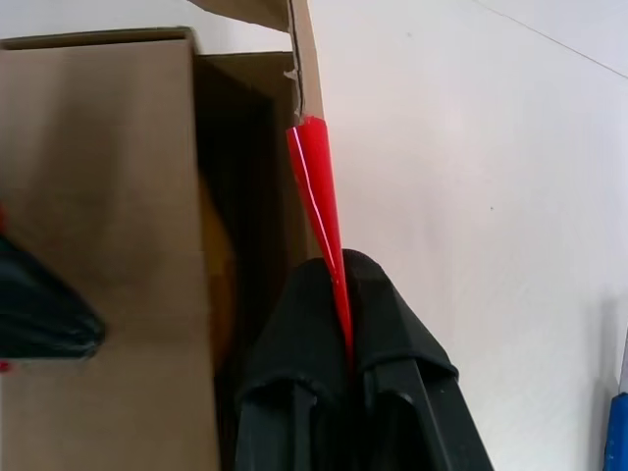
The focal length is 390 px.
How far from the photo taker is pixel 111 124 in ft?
0.351

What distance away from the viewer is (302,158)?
0.072m

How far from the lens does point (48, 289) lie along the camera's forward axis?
85 mm

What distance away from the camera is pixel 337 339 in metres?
0.061

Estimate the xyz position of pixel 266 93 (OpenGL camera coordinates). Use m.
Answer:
(-0.015, 0.053, -0.148)

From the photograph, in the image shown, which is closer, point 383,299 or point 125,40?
point 383,299

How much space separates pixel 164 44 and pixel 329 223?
0.082 metres

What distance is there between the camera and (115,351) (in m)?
0.094

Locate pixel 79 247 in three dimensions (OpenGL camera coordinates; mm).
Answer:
(-58, -4, -100)

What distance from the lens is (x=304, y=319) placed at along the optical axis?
6.1 cm

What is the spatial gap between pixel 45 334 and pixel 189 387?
0.034 metres

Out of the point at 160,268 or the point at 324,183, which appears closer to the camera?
the point at 324,183

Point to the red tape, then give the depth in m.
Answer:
(316, 186), 0.071 m

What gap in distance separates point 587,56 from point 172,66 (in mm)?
267

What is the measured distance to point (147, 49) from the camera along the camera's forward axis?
0.109 m

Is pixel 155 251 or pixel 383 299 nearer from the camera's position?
pixel 383 299

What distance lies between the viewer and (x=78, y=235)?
0.100 metres
